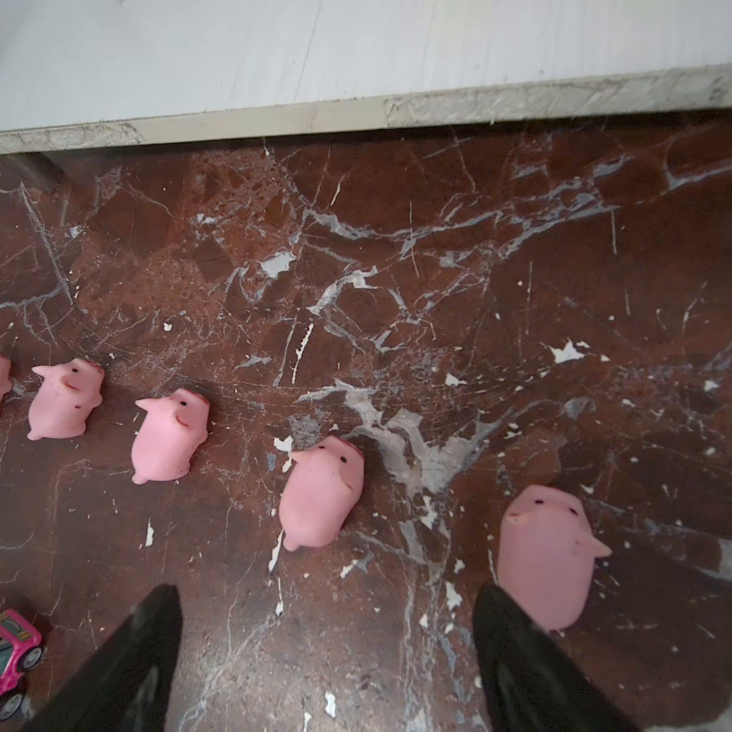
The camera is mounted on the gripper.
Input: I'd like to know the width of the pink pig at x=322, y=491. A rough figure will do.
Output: Around 3 cm
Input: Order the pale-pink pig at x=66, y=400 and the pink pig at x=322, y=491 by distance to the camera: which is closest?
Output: The pink pig
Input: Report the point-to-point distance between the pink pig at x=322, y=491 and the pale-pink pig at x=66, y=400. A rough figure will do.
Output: Around 16 cm
